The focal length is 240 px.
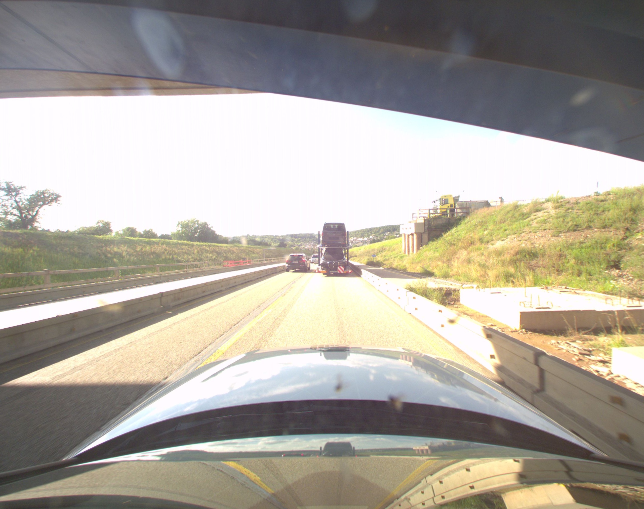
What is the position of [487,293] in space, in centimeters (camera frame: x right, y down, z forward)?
(553, 136, 831)

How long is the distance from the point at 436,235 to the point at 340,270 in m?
18.7

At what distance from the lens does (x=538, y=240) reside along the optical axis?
14.8 meters

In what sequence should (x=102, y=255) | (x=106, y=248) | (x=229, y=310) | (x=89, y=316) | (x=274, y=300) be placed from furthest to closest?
(x=106, y=248) → (x=102, y=255) → (x=274, y=300) → (x=229, y=310) → (x=89, y=316)

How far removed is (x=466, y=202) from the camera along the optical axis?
97.8 feet

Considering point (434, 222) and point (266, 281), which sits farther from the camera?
point (434, 222)

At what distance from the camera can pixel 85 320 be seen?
4.66m

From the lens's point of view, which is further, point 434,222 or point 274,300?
point 434,222

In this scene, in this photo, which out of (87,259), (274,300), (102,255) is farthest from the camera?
(102,255)

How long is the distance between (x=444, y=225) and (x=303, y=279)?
2222 cm

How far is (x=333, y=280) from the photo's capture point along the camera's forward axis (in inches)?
539

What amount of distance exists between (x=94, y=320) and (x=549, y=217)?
2312 centimetres

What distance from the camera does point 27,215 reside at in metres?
56.0

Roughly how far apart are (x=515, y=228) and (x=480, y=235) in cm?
259

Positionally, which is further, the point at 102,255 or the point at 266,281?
the point at 102,255

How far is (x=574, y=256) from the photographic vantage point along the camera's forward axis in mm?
12422

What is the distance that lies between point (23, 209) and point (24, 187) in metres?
4.93

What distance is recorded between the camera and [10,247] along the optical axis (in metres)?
35.9

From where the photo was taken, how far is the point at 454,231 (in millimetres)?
26705

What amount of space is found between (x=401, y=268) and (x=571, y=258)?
12109mm

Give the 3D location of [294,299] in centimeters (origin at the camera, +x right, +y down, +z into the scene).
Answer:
(-109, 153, 805)

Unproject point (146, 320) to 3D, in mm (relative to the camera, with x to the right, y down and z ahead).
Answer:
(-4347, 1594, 5806)

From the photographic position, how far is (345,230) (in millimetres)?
17078
